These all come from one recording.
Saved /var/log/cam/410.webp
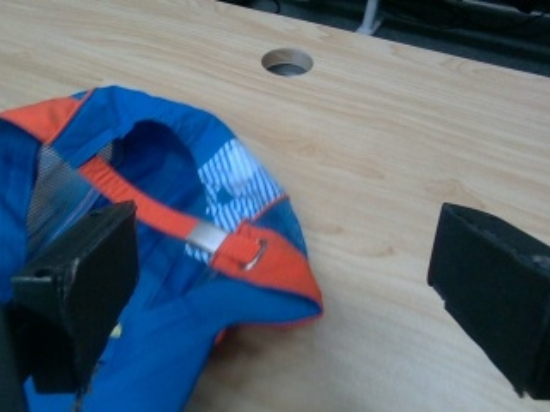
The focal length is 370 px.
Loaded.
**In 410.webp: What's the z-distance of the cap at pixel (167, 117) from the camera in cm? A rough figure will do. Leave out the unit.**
21

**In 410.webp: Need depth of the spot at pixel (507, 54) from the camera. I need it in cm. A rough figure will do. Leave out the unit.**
157

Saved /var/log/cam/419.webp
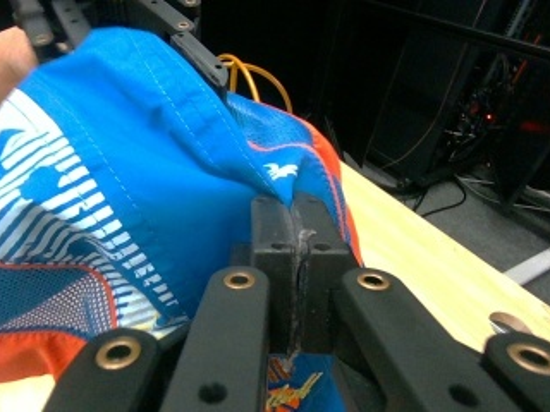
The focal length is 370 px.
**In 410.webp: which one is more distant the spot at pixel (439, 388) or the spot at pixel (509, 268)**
spot at pixel (439, 388)

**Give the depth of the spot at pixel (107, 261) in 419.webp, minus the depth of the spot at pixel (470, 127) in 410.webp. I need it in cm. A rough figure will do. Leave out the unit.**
-21

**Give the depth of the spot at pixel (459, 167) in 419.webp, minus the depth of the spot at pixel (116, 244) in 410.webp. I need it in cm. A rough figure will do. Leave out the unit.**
187

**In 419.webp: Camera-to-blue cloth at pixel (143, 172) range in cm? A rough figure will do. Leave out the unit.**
10

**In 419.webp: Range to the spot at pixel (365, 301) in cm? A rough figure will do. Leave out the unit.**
7

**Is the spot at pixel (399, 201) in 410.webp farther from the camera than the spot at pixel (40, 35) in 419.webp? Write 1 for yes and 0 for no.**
1

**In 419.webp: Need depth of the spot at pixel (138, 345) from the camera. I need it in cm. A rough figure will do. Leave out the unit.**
6

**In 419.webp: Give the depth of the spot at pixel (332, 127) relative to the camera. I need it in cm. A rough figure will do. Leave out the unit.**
177

